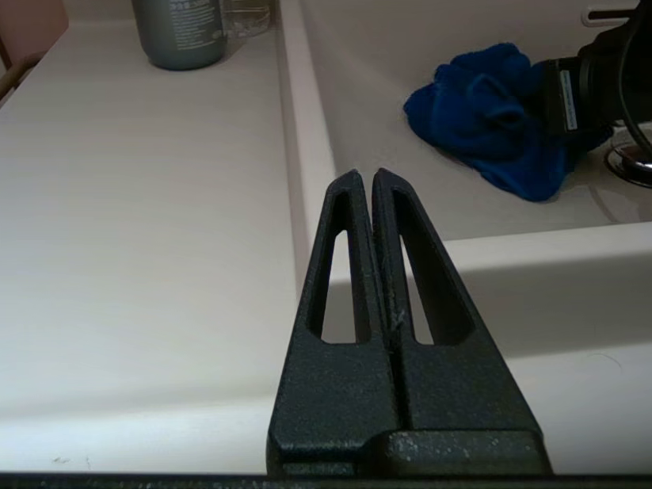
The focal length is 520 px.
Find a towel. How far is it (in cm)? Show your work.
Pixel: (487, 116)
Endpoints: (441, 65), (564, 177)
Apparent size = √((564 - 441)² + (177 - 65)²) = 166 px
Real size ≈ 12.3 cm
Depth = focal length · real size / apparent size = 520 · 12.3 / 166 = 38.5 cm
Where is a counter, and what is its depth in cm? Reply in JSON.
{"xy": [51, 235], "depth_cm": 28.1}
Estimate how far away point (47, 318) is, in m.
0.237
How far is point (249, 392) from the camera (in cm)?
20.7
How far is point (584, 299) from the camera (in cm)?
19.8
